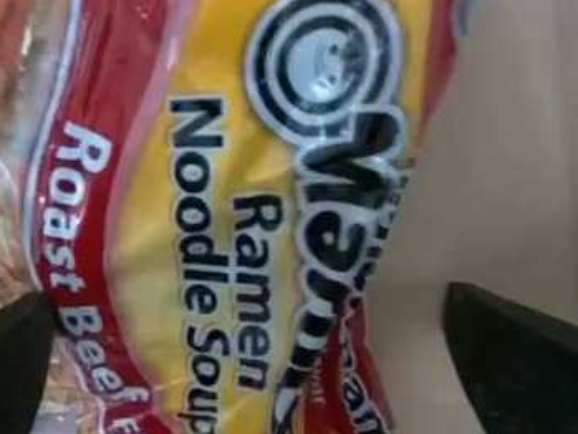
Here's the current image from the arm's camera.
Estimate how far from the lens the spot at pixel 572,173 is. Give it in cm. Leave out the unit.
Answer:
10.1
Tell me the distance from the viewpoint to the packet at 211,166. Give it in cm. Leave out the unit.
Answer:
8.0
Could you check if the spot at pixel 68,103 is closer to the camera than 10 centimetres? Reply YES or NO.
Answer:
YES.
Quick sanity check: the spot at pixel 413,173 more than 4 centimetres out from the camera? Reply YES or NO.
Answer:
YES.
